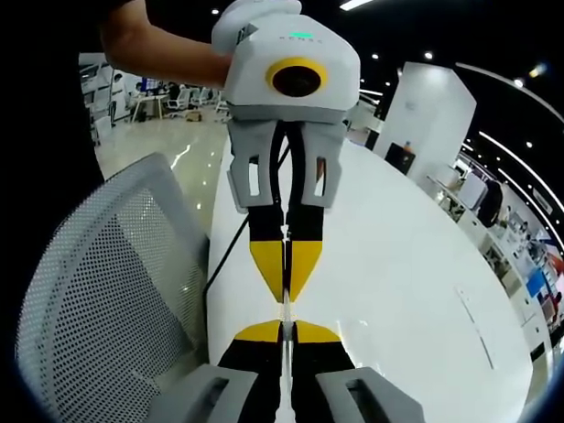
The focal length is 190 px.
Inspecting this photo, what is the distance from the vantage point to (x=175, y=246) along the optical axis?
0.24m

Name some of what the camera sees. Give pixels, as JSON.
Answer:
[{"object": "bag", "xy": [286, 309]}]

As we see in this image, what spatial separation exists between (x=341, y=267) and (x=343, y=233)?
104 mm

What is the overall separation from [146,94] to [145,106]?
1.201 ft

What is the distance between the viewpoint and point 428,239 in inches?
20.19

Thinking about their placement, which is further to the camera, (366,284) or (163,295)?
(366,284)

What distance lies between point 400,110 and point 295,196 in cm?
323.5

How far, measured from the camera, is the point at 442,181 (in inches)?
74.45

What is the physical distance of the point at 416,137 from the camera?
209.5cm

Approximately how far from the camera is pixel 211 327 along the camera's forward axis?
0.19 meters

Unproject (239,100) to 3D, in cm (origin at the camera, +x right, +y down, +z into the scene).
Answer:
(-2.3, -6.0, 9.0)

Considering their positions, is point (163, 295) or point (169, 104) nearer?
point (163, 295)

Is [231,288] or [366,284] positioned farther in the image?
[366,284]

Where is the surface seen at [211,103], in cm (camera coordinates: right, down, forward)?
(-197.4, -306.7, 454.2)

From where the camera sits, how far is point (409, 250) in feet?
1.40

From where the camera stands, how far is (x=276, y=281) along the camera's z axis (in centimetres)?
13.1

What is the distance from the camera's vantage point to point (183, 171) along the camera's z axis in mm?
2048

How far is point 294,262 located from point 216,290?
6.10 inches
